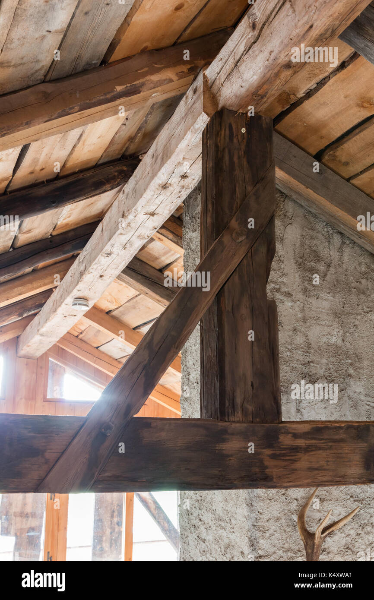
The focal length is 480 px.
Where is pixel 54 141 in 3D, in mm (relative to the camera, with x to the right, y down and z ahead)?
(-590, -706, 2160)

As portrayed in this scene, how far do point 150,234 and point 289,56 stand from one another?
1.41 m

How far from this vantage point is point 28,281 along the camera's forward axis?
3.95 m

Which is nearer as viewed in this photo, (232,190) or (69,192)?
(232,190)

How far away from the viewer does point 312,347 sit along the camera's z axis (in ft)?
7.43

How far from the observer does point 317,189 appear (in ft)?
7.22

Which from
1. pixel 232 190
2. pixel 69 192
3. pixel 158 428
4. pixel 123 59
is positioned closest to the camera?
pixel 158 428

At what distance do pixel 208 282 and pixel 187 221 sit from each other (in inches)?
57.1

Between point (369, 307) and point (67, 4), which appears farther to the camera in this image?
point (369, 307)

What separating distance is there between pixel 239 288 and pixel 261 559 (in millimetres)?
1103

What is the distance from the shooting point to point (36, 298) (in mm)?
4801

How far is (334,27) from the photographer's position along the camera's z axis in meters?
1.29

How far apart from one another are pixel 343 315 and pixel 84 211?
1837 mm

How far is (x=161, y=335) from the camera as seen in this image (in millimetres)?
1373

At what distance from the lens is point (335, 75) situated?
191 centimetres

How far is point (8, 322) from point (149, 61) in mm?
3552

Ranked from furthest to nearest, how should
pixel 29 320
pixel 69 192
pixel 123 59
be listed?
pixel 29 320
pixel 69 192
pixel 123 59

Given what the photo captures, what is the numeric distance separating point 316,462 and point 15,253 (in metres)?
2.59

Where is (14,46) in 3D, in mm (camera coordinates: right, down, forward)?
(-540, -792, 1512)

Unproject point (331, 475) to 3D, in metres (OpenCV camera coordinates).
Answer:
(0.42, 0.51, 1.41)

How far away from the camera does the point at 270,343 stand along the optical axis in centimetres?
147

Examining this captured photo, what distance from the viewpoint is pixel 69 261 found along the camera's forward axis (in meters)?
4.25

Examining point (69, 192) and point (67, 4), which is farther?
point (69, 192)
